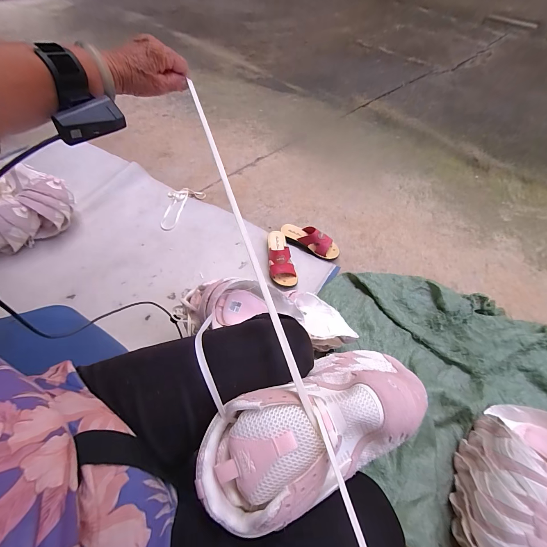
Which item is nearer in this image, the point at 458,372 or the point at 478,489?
the point at 478,489

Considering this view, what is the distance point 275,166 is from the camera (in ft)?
4.211

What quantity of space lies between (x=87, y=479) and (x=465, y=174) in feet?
5.354

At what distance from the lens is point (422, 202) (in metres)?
1.159

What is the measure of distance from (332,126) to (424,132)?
20.00 inches

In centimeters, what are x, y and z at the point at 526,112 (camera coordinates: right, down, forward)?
(148.2, -94.4, 158.3)

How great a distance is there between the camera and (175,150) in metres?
1.341

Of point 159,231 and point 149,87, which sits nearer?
point 149,87

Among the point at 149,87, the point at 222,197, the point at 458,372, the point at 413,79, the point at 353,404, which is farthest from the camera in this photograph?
the point at 413,79

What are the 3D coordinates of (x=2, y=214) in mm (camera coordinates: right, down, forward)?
(-862, -188, 860)

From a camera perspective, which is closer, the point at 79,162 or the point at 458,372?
the point at 458,372

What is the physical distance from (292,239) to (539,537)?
869mm

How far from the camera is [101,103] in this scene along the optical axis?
1.044ft

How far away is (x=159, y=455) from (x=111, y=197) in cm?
111.3

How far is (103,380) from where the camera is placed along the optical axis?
1.070ft

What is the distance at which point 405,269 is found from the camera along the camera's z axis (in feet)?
3.151

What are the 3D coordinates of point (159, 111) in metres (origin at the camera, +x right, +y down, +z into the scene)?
(-0.655, -0.930, 1.551)

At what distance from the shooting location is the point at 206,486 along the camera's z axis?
10.07 inches

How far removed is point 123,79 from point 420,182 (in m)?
1.262

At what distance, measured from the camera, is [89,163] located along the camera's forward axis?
3.985ft

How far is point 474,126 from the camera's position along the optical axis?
5.138 ft

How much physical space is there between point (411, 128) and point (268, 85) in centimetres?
99.3

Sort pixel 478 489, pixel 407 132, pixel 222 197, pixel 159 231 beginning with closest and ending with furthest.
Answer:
pixel 478 489
pixel 159 231
pixel 222 197
pixel 407 132
